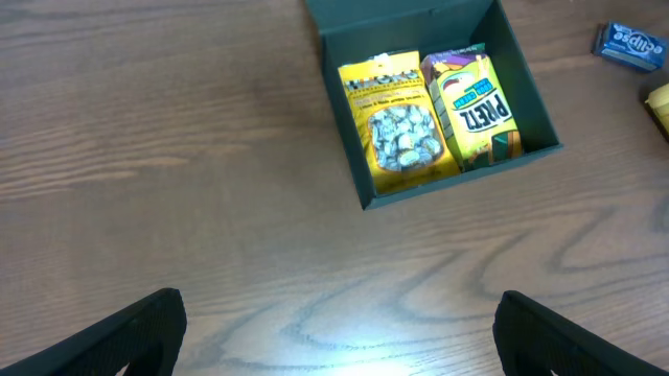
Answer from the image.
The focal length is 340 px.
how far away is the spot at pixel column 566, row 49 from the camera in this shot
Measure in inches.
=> ~17.2 inches
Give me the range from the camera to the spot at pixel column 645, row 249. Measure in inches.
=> ~15.5 inches
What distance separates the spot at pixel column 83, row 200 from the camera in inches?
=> ~15.3 inches
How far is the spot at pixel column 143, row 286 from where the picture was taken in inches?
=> ~14.7 inches
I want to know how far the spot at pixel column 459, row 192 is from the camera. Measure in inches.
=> ~15.7 inches
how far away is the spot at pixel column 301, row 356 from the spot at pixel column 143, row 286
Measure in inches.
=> ~7.5 inches
